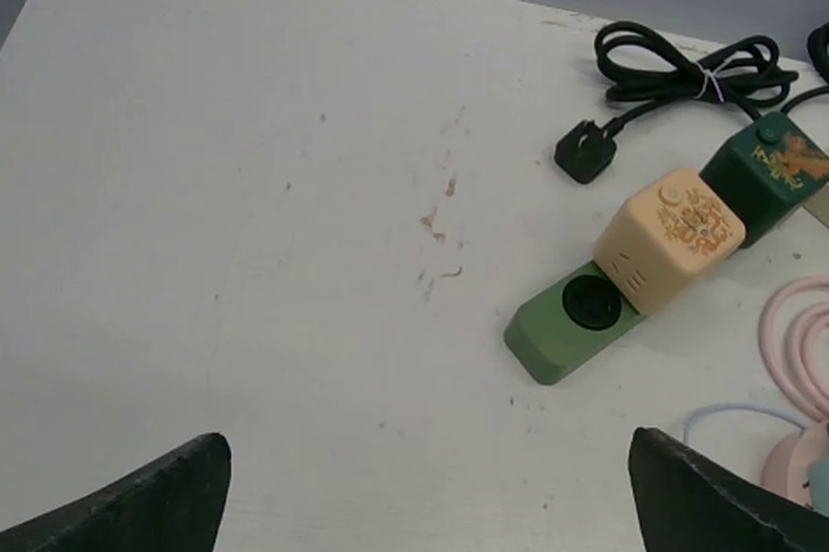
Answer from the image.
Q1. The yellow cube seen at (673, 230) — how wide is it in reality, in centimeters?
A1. Around 7.4 centimeters.

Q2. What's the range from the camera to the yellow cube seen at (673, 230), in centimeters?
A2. Around 36.9 centimeters.

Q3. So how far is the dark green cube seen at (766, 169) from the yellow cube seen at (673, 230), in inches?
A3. Around 3.3 inches.

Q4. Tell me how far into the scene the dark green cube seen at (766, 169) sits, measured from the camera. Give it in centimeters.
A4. Around 40.3 centimeters.

